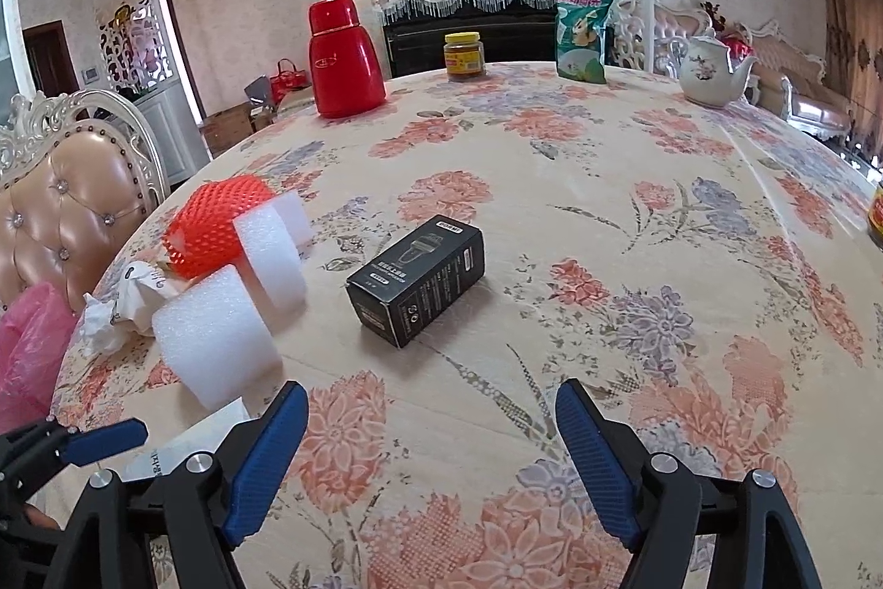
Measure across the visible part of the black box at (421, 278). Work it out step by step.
Actual size ≈ 5.2 cm
Opposite edges: (392, 245), (447, 308)
Apparent size = √((447 − 392)² + (308 − 245)²) = 84 px
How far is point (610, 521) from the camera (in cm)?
6.7
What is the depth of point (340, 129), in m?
0.579
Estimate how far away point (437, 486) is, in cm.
15.9
